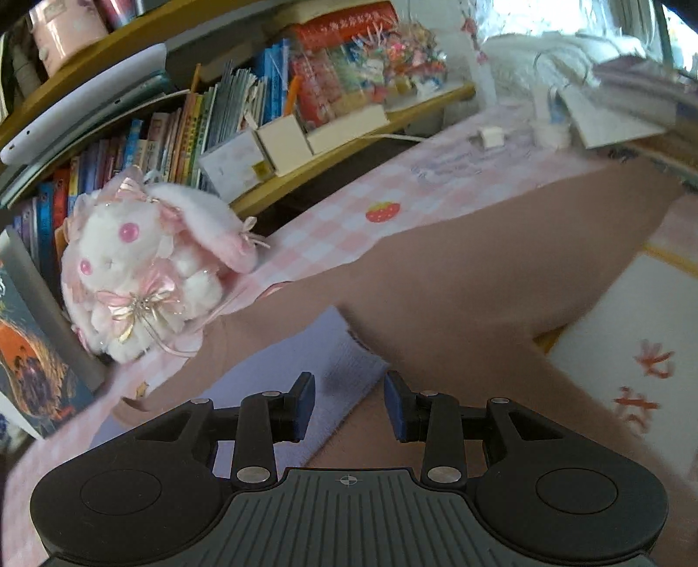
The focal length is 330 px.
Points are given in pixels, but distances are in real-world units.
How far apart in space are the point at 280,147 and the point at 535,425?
1.375ft

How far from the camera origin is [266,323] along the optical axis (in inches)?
9.43

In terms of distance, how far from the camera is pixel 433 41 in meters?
0.415

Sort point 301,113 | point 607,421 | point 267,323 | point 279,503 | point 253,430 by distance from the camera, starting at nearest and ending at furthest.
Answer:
point 279,503 < point 253,430 < point 607,421 < point 267,323 < point 301,113

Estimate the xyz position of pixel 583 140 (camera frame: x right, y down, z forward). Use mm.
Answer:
(239, -165, 240)

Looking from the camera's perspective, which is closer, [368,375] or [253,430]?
[253,430]

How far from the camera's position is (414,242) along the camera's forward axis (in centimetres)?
24.8

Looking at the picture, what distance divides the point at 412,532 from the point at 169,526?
4.2 centimetres

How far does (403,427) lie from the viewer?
3.78 inches

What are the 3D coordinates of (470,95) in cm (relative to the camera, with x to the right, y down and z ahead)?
(21.9, -37.5, 47.9)

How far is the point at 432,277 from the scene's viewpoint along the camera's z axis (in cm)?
21.5

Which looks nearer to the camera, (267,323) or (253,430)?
(253,430)

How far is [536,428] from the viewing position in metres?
0.075

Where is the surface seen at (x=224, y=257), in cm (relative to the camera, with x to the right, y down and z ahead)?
(-12.0, -4.1, 29.4)

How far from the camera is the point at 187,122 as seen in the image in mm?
344

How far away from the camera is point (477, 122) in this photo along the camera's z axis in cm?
42.4

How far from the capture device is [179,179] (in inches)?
14.31

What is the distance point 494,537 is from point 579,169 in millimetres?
355

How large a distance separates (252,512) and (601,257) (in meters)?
0.241

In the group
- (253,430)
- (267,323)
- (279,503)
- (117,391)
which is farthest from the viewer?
(117,391)

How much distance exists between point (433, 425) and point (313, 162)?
0.393 meters

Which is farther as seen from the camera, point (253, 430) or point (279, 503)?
point (253, 430)

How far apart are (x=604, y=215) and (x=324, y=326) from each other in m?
0.240
